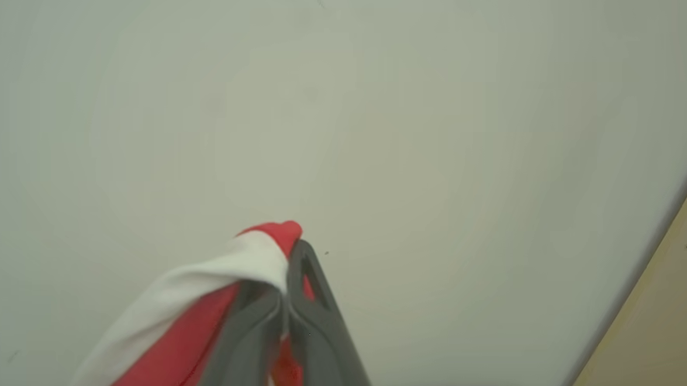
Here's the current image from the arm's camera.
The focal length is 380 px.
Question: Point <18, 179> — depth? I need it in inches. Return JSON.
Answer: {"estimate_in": 13.8}

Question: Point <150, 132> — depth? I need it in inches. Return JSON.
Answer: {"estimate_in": 15.2}

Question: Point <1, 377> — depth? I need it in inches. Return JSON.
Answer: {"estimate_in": 15.2}

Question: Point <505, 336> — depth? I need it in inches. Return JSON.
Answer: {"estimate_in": 27.3}

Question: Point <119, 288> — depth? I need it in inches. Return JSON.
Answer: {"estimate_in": 16.5}

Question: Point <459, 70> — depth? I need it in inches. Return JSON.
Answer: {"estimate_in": 19.2}

